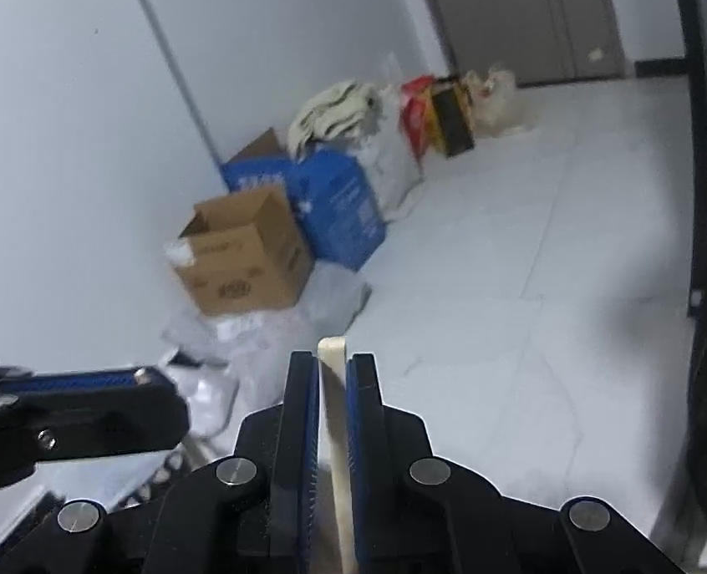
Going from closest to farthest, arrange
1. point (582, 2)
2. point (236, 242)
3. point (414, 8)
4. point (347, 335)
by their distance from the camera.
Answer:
point (236, 242), point (347, 335), point (582, 2), point (414, 8)

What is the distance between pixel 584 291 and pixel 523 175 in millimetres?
610

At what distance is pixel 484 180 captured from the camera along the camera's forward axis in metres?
1.60

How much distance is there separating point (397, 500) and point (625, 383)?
2.950ft

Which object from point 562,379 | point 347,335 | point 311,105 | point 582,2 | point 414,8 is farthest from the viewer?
point 414,8

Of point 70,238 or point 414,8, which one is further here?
point 414,8

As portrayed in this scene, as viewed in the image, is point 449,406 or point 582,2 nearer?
point 449,406

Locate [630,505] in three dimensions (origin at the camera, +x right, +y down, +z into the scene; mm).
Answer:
(420, 343, 651)

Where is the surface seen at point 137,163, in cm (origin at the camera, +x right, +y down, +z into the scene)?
(-51.1, -28.5, 111.3)

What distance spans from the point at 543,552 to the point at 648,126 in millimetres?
1856

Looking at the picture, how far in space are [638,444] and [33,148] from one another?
49.87 inches

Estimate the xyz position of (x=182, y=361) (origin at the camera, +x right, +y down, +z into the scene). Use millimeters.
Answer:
(-420, 190, 1216)

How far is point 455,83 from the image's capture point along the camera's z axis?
1724 mm

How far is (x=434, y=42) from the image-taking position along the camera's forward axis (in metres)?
2.26

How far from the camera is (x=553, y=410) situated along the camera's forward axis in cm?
85.0

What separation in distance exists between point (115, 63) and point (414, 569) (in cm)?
124.3

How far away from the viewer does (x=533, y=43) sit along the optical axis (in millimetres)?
2060

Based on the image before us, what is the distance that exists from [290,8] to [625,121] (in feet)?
4.10

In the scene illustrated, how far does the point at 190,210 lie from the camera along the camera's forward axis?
4.125ft

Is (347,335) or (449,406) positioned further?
(347,335)

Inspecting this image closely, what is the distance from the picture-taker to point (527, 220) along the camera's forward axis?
1342 millimetres

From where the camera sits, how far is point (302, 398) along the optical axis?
0.350ft

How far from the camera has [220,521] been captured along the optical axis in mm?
74
